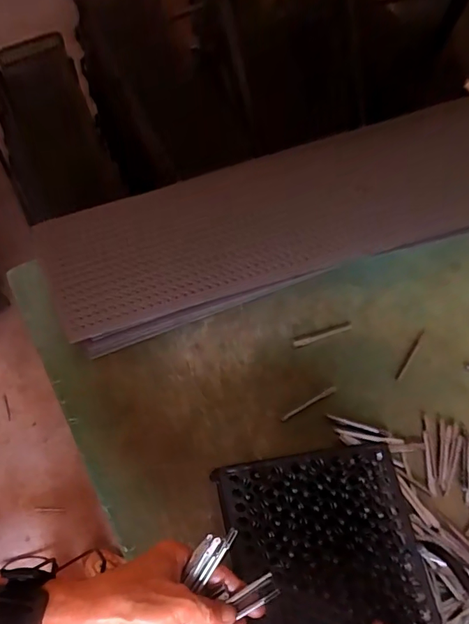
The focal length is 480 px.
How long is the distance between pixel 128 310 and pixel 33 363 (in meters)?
0.693

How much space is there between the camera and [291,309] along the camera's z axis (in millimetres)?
552

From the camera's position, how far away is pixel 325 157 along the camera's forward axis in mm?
601

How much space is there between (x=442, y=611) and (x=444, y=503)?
0.101 m

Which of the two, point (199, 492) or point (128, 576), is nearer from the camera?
point (128, 576)

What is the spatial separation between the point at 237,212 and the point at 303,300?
113 mm

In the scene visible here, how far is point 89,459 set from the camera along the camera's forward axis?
16.85 inches

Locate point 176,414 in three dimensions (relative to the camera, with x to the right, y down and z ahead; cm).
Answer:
(-5.8, 10.4, 46.4)

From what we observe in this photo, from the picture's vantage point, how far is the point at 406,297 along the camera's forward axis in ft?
1.898

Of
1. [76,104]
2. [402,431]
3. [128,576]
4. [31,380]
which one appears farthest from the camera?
[76,104]

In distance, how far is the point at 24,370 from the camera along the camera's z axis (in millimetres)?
1060

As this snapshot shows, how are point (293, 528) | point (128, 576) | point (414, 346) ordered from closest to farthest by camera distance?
point (128, 576) < point (293, 528) < point (414, 346)

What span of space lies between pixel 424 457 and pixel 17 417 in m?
0.885

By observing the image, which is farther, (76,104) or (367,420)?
(76,104)

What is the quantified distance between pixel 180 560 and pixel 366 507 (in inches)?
6.26

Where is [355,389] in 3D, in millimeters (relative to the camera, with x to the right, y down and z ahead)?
(121, 86, 505)

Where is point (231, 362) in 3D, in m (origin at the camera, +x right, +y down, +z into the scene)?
(-0.005, 0.058, 0.509)

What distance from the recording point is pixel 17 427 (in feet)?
3.342

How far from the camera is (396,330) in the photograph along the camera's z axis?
554 mm

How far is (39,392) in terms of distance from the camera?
1053 mm

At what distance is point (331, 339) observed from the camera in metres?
0.541

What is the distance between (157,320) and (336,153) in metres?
0.267

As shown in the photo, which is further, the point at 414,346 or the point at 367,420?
the point at 414,346
